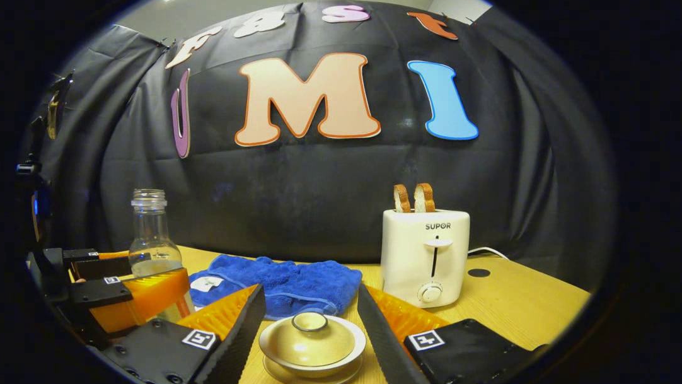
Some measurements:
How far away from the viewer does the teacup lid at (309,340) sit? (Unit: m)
0.117m
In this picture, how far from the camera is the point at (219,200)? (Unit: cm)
51.4cm
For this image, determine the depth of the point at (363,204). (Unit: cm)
49.2cm
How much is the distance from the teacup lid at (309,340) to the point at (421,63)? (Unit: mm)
751mm
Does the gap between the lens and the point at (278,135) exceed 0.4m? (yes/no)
yes
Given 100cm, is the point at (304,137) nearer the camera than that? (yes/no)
yes
